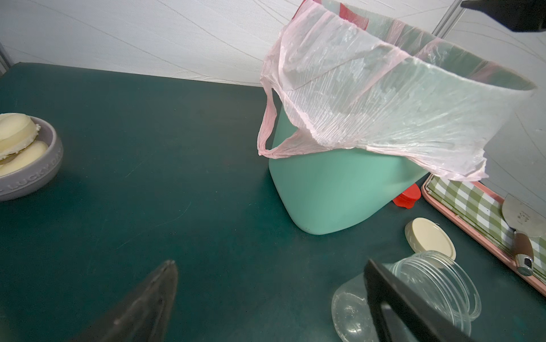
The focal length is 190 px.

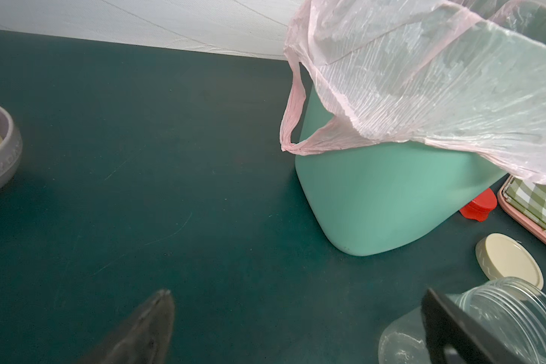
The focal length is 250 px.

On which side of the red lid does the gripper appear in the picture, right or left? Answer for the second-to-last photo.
Left.

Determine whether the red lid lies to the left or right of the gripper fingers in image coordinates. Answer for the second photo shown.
Right.

